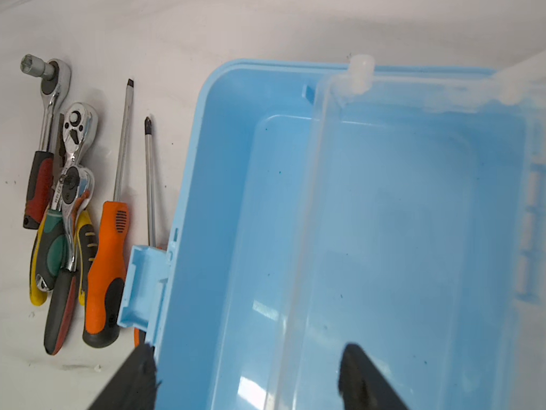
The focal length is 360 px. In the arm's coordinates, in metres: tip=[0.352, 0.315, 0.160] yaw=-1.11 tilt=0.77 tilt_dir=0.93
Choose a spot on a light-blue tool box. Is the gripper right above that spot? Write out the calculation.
Light-blue tool box: at (189, 193)
Going straight down, the gripper lands at: (333, 294)
Offset right in the picture ≈ -0.062 m
Offset up in the picture ≈ 0.054 m
Picture right, in the arm's axes = (cos(yaw), sin(yaw)) = (cos(-1.11), sin(-1.11)) = (0.445, -0.896)
Picture up, in the arm's axes = (-sin(yaw), cos(yaw)) = (0.896, 0.445)
Move = offset right × picture right + offset up × picture up = -0.062 × (0.445, -0.896) + 0.054 × (0.896, 0.445) = (0.021, 0.080) m
New position = tip + move = (0.352, 0.315) + (0.021, 0.080) = (0.373, 0.395) m
Distance to move = √(0.021² + 0.080²) = 0.083 m
Lined up (within 0.02 m)? 0.083 ≥ 0.02, so no
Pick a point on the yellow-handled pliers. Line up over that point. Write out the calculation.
Yellow-handled pliers: at (85, 249)
Going straight down, the gripper lands at: (333, 294)
Offset right in the picture ≈ -0.196 m
Offset up in the picture ≈ 0.025 m
Picture right, in the arm's axes = (cos(yaw), sin(yaw)) = (cos(-1.11), sin(-1.11)) = (0.445, -0.896)
Picture up, in the arm's axes = (-sin(yaw), cos(yaw)) = (0.896, 0.445)
Move = offset right × picture right + offset up × picture up = -0.196 × (0.445, -0.896) + 0.025 × (0.896, 0.445) = (-0.065, 0.187) m
New position = tip + move = (0.352, 0.315) + (-0.065, 0.187) = (0.287, 0.502) m
Distance to move = √((-0.065)² + 0.187²) = 0.198 m
Lined up already (within 0.02 m)? 0.198 ≥ 0.02, so no
